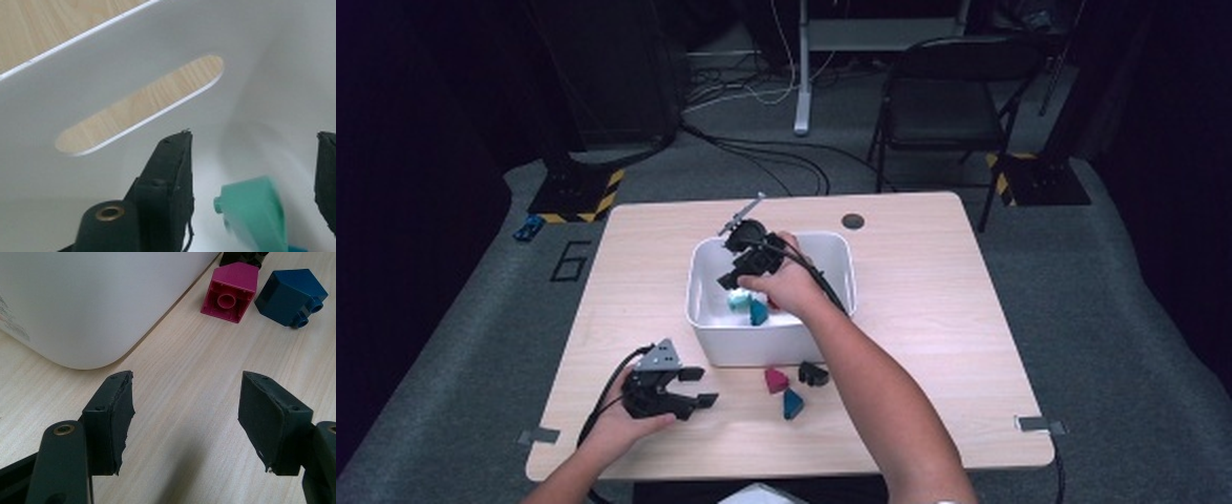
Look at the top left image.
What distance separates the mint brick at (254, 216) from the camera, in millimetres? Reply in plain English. The mint brick at (254, 216) has a depth from the camera of 164 millimetres.
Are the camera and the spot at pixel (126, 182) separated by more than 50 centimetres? No.
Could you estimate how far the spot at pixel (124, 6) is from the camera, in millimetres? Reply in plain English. In this image, the depth of the spot at pixel (124, 6) is roughly 321 millimetres.
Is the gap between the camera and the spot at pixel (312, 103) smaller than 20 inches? Yes.
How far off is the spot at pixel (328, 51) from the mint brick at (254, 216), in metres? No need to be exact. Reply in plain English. The distance separating the mint brick at (254, 216) and the spot at pixel (328, 51) is roughly 0.09 metres.
